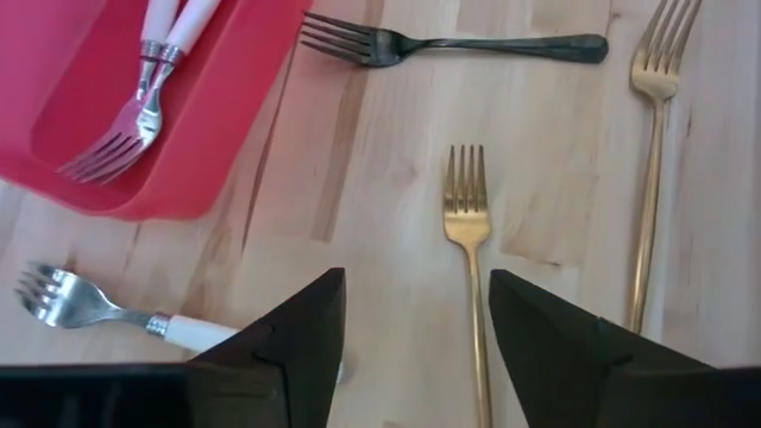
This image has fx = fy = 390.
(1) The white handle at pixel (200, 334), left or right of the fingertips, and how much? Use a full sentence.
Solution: Measured sideways from the fingers, the position of the white handle at pixel (200, 334) is 9.8 centimetres left.
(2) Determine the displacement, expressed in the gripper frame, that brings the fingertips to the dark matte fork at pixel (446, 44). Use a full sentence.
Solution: In the end effector's own frame, reaching the dark matte fork at pixel (446, 44) takes a move of 2.5 centimetres right, 7.4 centimetres up and 14.5 centimetres forward.
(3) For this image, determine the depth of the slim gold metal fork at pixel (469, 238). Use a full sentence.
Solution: The slim gold metal fork at pixel (469, 238) sits 20.2 centimetres from the camera.
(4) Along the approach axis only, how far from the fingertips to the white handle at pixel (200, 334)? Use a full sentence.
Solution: To be level with the white handle at pixel (200, 334), the gripper must still advance 5.5 centimetres.
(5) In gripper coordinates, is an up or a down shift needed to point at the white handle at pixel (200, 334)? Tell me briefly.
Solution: It's down.
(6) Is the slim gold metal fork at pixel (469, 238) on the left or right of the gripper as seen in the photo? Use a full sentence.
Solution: With respect to the fingers, the slim gold metal fork at pixel (469, 238) is located on the right.
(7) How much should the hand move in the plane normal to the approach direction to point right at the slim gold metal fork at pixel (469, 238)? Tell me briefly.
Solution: Move 3.4 centimetres right and 2.4 centimetres down.
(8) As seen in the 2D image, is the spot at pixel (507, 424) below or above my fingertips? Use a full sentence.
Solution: In the 2D image, the spot at pixel (507, 424) is below the fingertips.
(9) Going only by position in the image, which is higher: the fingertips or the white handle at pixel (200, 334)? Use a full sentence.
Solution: In the image, the fingertips appear higher than the white handle at pixel (200, 334).
